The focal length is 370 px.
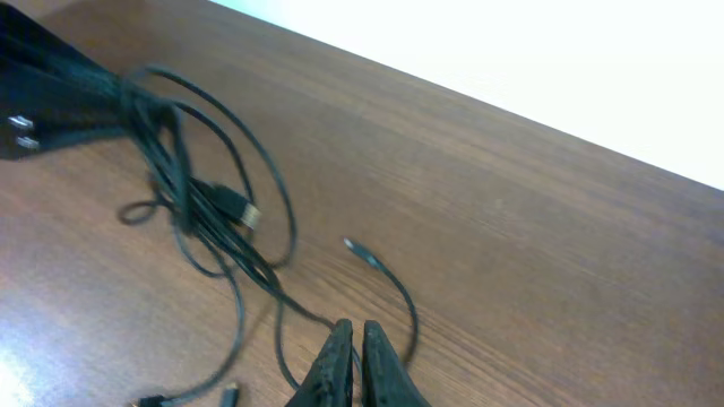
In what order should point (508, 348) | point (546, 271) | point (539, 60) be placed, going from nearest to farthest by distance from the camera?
point (508, 348), point (546, 271), point (539, 60)

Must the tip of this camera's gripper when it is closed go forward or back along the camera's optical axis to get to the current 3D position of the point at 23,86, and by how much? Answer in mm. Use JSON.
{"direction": "forward", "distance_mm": 68}

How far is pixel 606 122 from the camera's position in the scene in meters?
0.552

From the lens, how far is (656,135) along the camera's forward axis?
52.8cm

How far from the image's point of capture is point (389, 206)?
0.491 m

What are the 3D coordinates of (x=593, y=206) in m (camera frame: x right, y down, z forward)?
(0.327, 0.005, 0.508)

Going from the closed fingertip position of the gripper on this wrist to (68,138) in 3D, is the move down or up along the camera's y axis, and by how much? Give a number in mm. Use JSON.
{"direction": "up", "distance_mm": 70}

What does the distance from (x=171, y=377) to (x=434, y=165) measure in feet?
1.356

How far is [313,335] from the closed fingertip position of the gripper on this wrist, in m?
0.312

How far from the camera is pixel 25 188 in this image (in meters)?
0.479

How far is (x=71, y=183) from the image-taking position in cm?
48.7

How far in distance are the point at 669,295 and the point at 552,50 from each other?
352mm

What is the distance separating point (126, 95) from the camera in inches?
7.61

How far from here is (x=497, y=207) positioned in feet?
1.634

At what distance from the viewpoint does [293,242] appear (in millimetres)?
450

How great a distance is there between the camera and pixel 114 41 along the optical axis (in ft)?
2.268

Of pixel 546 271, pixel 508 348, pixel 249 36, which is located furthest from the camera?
pixel 249 36

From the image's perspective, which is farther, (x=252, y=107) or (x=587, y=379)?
(x=252, y=107)

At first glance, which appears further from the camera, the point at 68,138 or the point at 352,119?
the point at 352,119

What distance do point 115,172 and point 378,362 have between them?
0.554 m

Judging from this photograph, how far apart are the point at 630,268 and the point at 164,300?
553 millimetres

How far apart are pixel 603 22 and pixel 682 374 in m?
0.421

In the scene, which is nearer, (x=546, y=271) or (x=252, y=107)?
(x=546, y=271)

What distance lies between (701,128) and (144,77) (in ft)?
2.807

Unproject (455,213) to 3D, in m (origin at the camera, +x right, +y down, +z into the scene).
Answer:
(0.129, 0.014, 0.490)

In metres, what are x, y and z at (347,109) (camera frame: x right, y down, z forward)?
(-0.018, -0.154, 0.605)

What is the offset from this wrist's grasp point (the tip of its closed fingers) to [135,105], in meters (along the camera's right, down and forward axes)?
(-0.120, -0.087, 0.101)
